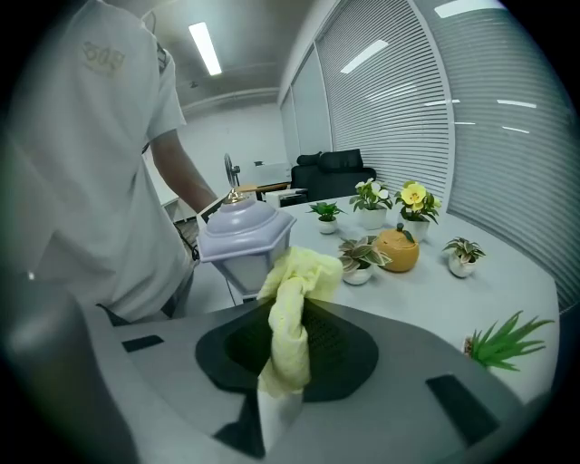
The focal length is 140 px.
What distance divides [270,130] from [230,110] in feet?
3.641

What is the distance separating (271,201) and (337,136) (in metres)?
0.921

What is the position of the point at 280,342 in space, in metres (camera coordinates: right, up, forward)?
(-0.006, -0.080, 0.082)

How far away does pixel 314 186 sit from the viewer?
1.113 metres

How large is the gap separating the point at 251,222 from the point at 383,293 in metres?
0.250

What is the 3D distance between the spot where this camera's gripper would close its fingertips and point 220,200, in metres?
0.162

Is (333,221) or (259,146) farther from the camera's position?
(259,146)

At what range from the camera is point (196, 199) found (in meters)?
0.258

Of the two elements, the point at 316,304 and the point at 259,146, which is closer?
the point at 316,304

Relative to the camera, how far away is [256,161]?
10.209 feet

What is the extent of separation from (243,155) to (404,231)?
357.1cm

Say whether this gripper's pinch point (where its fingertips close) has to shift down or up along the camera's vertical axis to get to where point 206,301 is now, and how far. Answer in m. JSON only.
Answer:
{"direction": "down", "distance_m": 0.088}

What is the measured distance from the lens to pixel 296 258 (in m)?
0.107

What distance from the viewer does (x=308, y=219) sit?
1.710 feet

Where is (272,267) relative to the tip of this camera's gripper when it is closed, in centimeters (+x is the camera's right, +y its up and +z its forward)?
(-0.6, 2.3, 0.1)

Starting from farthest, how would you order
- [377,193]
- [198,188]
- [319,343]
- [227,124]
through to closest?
[227,124] → [377,193] → [198,188] → [319,343]

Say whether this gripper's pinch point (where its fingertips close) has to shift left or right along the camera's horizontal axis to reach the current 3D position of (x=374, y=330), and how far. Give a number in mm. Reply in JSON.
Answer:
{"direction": "right", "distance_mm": 49}

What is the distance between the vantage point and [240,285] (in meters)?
0.103

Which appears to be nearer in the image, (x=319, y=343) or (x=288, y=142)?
(x=319, y=343)

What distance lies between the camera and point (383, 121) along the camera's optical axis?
61.3 cm

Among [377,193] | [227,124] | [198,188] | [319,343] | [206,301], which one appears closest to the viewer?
[319,343]

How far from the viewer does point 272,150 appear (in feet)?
10.106

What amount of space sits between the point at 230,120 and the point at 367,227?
3772mm

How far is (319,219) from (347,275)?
0.225 meters

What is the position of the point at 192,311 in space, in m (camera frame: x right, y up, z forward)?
(-0.184, -0.155, 0.208)

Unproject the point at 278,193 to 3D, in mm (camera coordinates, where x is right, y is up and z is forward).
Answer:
(-88, 348, 1239)

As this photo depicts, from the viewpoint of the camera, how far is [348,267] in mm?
201
